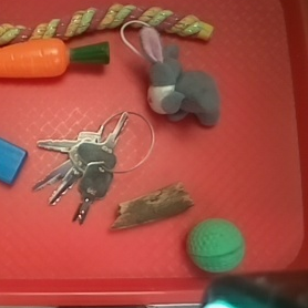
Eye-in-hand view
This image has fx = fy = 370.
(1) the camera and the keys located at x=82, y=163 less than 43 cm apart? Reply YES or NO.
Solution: YES
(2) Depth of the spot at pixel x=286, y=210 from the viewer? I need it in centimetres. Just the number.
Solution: 32.5
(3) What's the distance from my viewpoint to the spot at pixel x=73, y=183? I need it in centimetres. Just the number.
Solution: 28.7
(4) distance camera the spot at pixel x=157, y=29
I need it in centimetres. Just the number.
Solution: 33.1
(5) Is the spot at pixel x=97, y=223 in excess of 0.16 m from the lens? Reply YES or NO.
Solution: YES
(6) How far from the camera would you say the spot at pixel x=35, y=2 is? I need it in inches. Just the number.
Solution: 12.3
